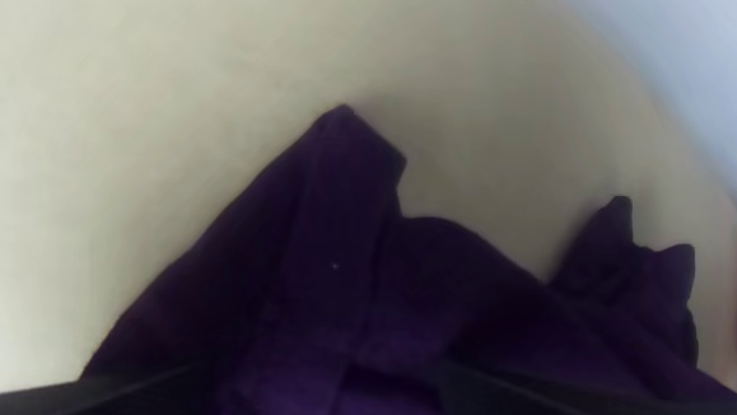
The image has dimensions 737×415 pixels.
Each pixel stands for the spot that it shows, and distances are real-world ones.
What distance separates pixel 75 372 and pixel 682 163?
330 mm

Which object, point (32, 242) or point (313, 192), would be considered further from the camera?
point (313, 192)

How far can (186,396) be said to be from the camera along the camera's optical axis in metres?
0.077

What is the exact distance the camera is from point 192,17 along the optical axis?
0.095 meters

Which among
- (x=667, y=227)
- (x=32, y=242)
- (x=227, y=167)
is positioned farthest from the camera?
(x=667, y=227)

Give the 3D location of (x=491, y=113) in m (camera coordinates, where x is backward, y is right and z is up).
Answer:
(-0.141, 0.041, 0.032)

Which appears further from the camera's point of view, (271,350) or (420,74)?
(420,74)

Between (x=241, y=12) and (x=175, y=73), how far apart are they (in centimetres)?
2.4

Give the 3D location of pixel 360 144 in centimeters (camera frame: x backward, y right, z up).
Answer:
(-10.7, -0.2, 1.5)

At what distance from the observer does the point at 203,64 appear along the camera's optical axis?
0.096m

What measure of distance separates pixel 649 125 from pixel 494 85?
13.8 cm

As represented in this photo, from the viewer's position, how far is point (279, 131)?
4.07 inches

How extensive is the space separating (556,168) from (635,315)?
64 mm

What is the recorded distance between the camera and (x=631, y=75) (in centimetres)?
20.7

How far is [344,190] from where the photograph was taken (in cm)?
10.5

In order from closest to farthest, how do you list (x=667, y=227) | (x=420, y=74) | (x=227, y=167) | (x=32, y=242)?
(x=32, y=242) < (x=227, y=167) < (x=420, y=74) < (x=667, y=227)

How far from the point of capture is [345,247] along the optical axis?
0.104 m

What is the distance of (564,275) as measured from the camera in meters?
0.143

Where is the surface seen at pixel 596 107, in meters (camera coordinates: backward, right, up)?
(-0.179, 0.105, 0.048)

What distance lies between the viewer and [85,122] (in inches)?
3.20

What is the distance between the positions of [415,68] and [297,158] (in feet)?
0.161

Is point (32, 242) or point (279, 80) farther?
point (279, 80)
